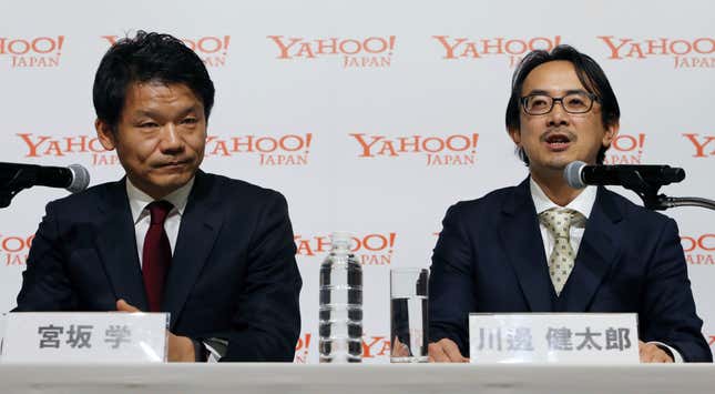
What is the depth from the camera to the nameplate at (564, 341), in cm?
373.7
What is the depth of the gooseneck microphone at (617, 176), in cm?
394.8
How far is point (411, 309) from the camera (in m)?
3.92
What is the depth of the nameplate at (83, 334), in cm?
374.0
